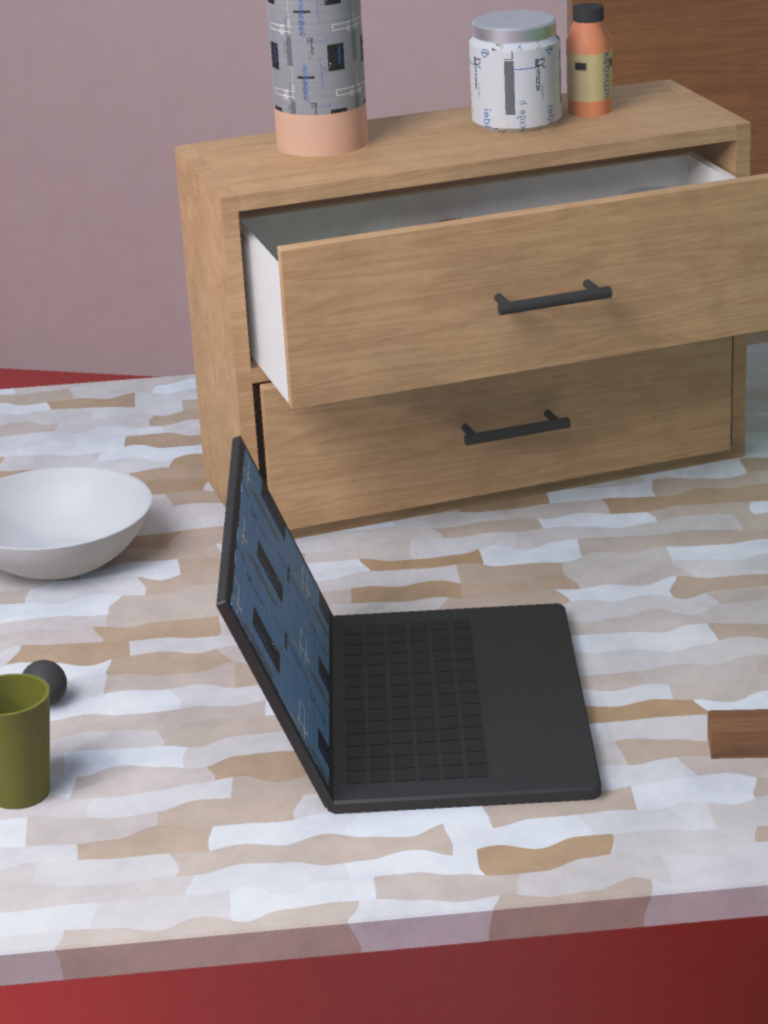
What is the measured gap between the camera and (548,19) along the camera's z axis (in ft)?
7.14

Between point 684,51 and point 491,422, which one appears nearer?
point 491,422

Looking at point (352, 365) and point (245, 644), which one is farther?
point (352, 365)

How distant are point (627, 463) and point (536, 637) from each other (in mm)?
358

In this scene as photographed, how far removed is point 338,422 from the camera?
2.16m

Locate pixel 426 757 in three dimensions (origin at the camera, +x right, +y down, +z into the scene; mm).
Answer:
(34, 194, 1802)

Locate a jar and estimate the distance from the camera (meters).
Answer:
(515, 71), 2.163 meters

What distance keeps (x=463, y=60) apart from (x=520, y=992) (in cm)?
224.2

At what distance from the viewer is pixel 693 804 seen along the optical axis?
1744 millimetres

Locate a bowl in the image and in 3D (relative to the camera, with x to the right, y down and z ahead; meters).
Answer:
(68,519), at (-0.310, 0.007, 2.244)

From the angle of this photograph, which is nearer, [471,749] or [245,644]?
[245,644]

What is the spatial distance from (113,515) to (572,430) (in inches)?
18.01

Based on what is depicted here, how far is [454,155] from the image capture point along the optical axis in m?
2.13

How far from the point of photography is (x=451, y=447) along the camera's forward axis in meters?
2.21

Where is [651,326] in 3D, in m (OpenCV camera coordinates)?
(0.246, -0.171, 2.103)

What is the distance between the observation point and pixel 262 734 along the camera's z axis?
187.3 cm

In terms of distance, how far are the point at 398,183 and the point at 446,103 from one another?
264.9cm

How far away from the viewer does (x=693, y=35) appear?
10.619 feet

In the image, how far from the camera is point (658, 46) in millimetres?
3239
